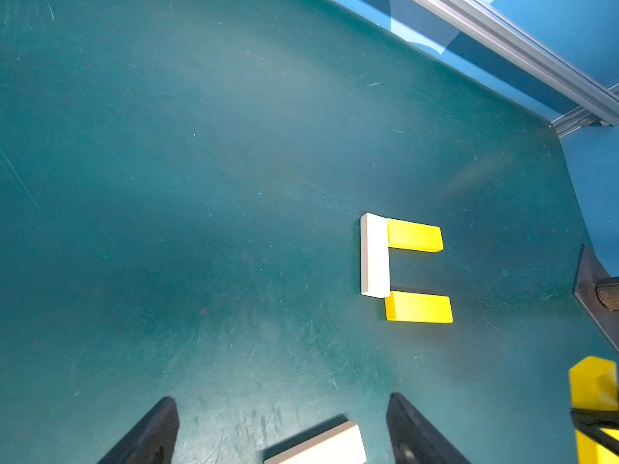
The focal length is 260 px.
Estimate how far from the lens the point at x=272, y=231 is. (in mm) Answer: around 252 millimetres
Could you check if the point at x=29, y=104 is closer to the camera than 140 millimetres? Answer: no
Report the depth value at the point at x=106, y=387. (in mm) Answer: around 163 millimetres
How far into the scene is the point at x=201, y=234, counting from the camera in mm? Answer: around 219 millimetres
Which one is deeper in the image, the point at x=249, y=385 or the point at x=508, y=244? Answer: the point at x=508, y=244
